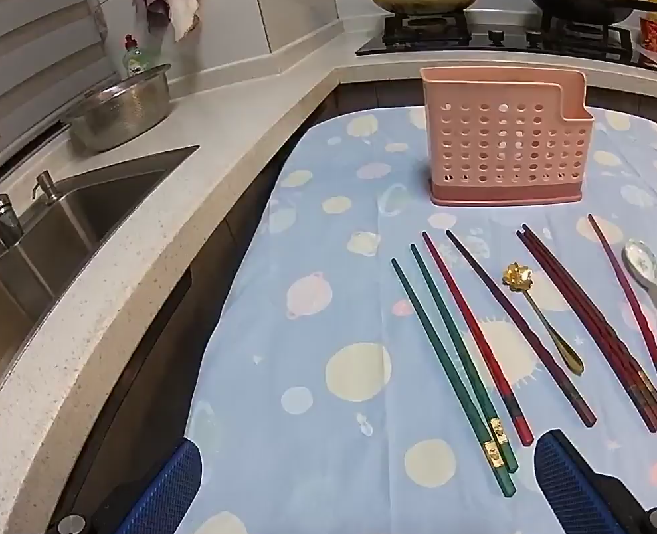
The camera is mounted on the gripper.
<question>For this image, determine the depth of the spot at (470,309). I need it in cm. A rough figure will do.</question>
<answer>I'd estimate 32 cm.</answer>
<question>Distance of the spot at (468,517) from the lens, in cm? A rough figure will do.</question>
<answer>Approximately 20 cm.</answer>
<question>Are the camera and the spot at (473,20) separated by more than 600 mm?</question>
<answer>Yes</answer>
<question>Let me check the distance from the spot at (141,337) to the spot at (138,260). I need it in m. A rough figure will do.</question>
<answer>It's about 0.08 m.</answer>
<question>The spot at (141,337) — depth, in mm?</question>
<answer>It's roughly 349 mm from the lens.</answer>
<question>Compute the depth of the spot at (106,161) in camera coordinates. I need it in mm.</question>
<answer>That's 713 mm.</answer>
